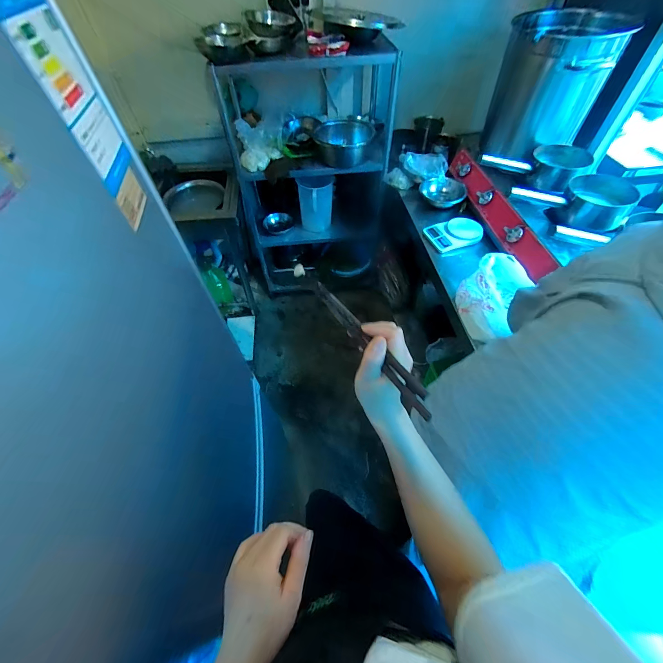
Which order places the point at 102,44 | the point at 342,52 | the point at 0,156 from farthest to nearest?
1. the point at 102,44
2. the point at 342,52
3. the point at 0,156

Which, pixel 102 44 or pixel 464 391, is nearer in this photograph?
pixel 464 391

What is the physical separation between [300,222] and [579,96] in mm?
1211

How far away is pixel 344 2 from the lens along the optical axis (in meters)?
1.20

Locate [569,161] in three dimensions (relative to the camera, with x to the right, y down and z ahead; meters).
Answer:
(0.799, -0.571, 1.015)

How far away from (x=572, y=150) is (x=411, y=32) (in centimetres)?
85.5

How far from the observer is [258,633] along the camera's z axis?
10.11 inches

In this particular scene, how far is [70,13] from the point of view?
1139mm

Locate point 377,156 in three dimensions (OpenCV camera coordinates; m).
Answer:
(0.217, -0.818, 1.416)

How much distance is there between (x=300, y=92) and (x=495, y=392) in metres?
1.63

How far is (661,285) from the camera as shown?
0.35 m

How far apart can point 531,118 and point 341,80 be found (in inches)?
34.44

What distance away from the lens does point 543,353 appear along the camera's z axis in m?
0.42

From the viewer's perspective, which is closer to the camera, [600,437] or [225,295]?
[600,437]

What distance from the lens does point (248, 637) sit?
0.830 ft

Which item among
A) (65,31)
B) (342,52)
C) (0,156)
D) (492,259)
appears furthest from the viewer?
(342,52)

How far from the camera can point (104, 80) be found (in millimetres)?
1319

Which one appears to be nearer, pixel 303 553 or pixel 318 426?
pixel 303 553

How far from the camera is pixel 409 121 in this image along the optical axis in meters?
1.49

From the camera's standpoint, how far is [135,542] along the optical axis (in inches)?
22.19

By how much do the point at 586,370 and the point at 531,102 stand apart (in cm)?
116.0

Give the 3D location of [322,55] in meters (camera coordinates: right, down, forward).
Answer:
(-0.032, -0.963, 1.057)

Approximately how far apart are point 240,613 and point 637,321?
51.0 centimetres
